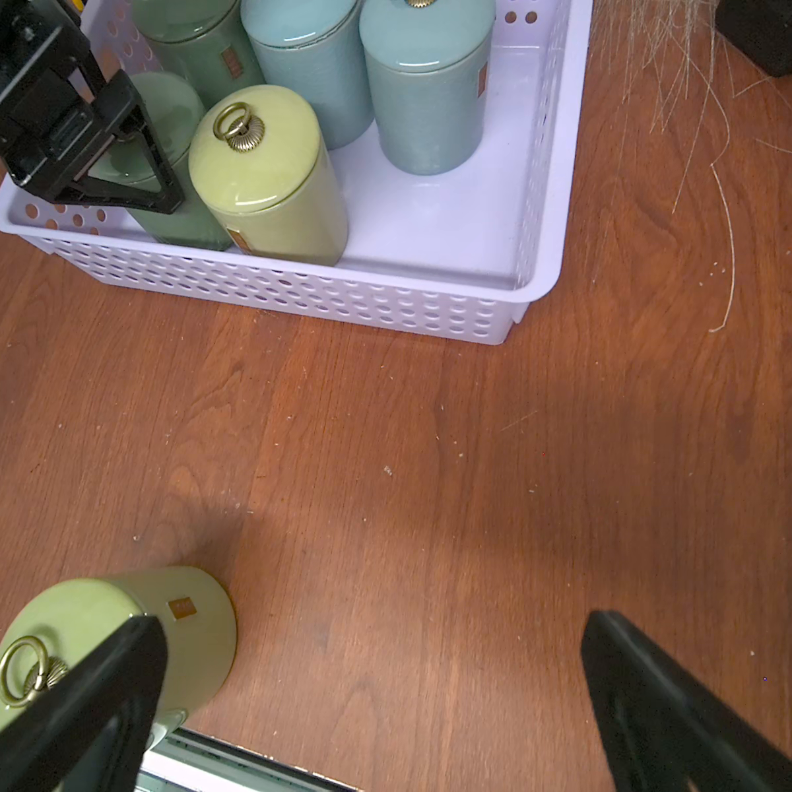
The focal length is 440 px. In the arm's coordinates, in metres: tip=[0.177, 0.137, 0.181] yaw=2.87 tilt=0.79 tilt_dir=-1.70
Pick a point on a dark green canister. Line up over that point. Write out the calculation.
Dark green canister: pixel (183, 226)
Where the gripper would land: (419, 580)
Offset right in the image ≈ -0.156 m
Offset up in the image ≈ 0.211 m
Image right, in the arm's axes = (cos(yaw), sin(yaw)) = (cos(2.87), sin(2.87)) = (-0.963, 0.268)
Image up, in the arm's axes = (-sin(yaw), cos(yaw)) = (-0.268, -0.963)
Move = offset right * image right + offset up * image up = -0.156 * (-0.963, 0.268) + 0.211 * (-0.268, -0.963) = (0.094, -0.245) m
Target = tip + move = (0.177, 0.137) + (0.094, -0.245) = (0.271, -0.108) m
Length of the move = sqrt(0.094^2 + (-0.245)^2) = 0.262 m
Lined up already (within 0.02 m)? 0.262 >= 0.02, so no
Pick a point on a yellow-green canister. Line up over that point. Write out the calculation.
Yellow-green canister: pixel (195, 642)
Where the gripper would land: (419, 580)
Offset right in the image ≈ -0.110 m
Offset up in the image ≈ -0.026 m
Image right, in the arm's axes = (cos(yaw), sin(yaw)) = (cos(2.87), sin(2.87)) = (-0.963, 0.268)
Image up, in the arm's axes = (-sin(yaw), cos(yaw)) = (-0.268, -0.963)
Move = offset right * image right + offset up * image up = -0.110 * (-0.963, 0.268) + (-0.026) * (-0.268, -0.963) = (0.113, -0.004) m
Target = tip + move = (0.177, 0.137) + (0.113, -0.004) = (0.290, 0.133) m
Length of the move = sqrt(0.113^2 + (-0.004)^2) = 0.113 m
Lined up already (within 0.02 m)? 0.113 >= 0.02, so no
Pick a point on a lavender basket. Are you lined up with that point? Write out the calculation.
Lavender basket: pixel (312, 294)
Where the gripper would land: (419, 580)
Offset right in the image ≈ -0.059 m
Offset up in the image ≈ 0.153 m
Image right, in the arm's axes = (cos(yaw), sin(yaw)) = (cos(2.87), sin(2.87)) = (-0.963, 0.268)
Image up, in the arm's axes = (-sin(yaw), cos(yaw)) = (-0.268, -0.963)
Move = offset right * image right + offset up * image up = -0.059 * (-0.963, 0.268) + 0.153 * (-0.268, -0.963) = (0.016, -0.163) m
Target = tip + move = (0.177, 0.137) + (0.016, -0.163) = (0.193, -0.026) m
Length of the move = sqrt(0.016^2 + (-0.163)^2) = 0.164 m
Lined up (within 0.02 m)? 0.164 >= 0.02, so no
